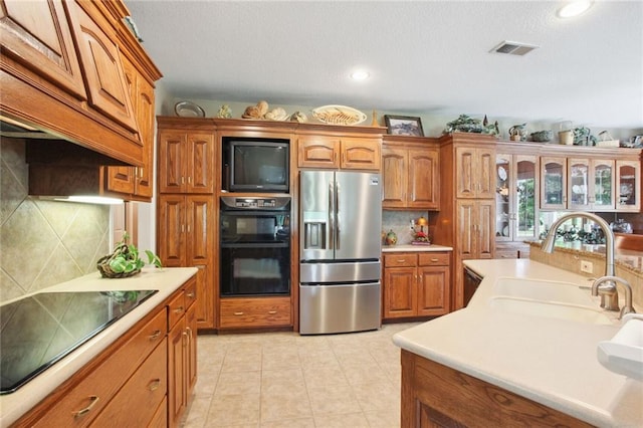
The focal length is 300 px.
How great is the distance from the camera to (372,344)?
2973 mm

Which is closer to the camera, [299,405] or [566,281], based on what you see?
[566,281]

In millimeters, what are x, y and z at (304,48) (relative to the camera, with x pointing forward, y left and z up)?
(2428, 133, 1323)

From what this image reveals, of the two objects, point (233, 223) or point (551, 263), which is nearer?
point (551, 263)

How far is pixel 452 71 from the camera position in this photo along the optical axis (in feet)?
9.21

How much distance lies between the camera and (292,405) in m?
2.00

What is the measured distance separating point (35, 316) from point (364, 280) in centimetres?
263

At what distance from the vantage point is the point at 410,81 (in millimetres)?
3031

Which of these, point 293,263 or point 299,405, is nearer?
point 299,405

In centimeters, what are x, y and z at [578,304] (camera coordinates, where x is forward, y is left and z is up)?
(139, -118, -42)

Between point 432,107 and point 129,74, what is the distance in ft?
10.6

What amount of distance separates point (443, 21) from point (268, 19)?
119 cm

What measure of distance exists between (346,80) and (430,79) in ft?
2.72

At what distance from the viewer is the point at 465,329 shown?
960 mm

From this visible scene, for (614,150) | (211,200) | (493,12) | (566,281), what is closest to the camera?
(566,281)

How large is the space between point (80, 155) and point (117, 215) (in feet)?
2.63

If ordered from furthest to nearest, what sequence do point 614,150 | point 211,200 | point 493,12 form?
point 614,150
point 211,200
point 493,12

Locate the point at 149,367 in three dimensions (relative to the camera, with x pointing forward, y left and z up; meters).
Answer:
(1.25, 0.71, -0.63)

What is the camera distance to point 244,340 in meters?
3.04

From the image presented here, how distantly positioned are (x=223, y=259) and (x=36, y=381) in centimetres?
247

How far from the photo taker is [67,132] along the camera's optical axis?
93 centimetres

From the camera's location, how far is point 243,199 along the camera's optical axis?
3.08 meters

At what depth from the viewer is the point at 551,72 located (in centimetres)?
283
